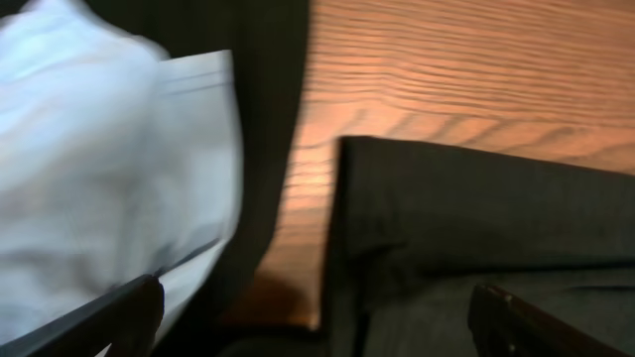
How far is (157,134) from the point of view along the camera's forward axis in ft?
0.516

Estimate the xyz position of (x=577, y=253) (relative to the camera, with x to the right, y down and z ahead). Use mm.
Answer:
(174, 49, 213)

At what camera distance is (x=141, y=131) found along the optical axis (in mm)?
155

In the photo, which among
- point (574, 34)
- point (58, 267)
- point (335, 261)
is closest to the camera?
point (58, 267)

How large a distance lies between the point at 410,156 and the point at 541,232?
104 mm

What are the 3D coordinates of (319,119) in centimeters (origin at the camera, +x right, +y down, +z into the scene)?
(0.1, -3.5, 18.8)

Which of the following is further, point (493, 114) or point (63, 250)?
point (493, 114)

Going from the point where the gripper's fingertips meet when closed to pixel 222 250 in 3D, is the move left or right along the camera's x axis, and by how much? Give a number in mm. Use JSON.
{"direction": "left", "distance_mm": 49}

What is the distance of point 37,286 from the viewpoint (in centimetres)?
14.5

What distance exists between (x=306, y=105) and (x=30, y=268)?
0.154 m

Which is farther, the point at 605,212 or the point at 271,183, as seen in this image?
the point at 605,212

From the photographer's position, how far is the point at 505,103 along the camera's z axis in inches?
8.19

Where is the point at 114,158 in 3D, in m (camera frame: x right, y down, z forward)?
(-0.097, -0.010, 0.152)

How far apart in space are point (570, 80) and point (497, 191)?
3.66 inches

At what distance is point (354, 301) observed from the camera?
0.629ft

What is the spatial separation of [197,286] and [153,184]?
5.6cm

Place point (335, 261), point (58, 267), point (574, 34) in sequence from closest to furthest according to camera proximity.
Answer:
1. point (58, 267)
2. point (335, 261)
3. point (574, 34)

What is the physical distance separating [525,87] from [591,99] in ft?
0.172

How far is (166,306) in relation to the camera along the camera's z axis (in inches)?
6.30

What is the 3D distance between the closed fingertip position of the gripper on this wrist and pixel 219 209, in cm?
9.0

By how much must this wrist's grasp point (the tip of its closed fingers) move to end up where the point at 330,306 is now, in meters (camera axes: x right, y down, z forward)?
(0.008, 0.042, 0.096)

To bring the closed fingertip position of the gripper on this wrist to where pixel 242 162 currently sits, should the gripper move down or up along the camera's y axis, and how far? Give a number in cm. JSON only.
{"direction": "up", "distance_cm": 4.3}

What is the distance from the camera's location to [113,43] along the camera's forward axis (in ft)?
0.501

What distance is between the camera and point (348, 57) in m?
0.190

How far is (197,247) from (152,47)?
0.336 feet

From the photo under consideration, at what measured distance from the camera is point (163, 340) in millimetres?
164

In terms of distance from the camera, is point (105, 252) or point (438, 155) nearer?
point (105, 252)
